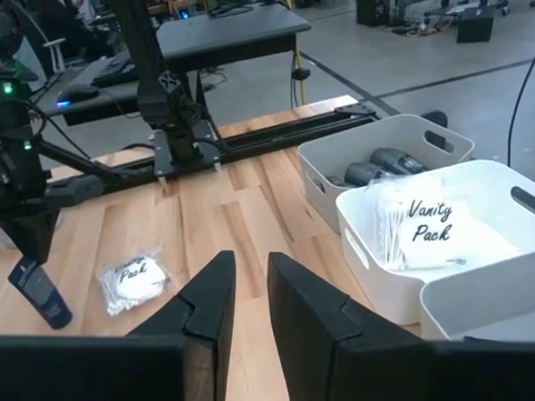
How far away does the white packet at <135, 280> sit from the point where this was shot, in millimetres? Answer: 449
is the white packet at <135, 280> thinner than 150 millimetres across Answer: Yes
